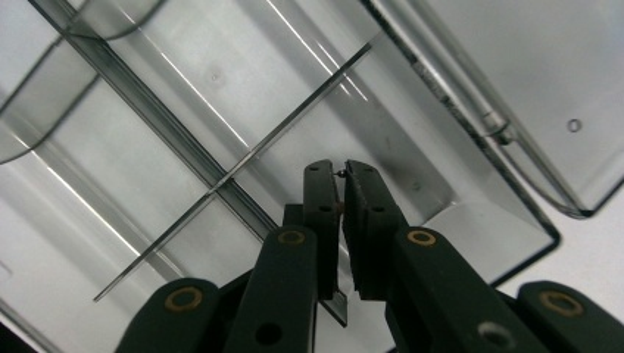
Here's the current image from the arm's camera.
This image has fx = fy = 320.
1. So how far away from us is point column 99, row 283 in this picture, in inches? No need to be exact. Spell it out.
five inches
2. From the camera, how far is point column 492, row 272, in inches? No need to be exact. Spell it out.
five inches
3. distance camera point column 19, row 122
Give it in inches. No need to be exact. Spell it out.
four inches
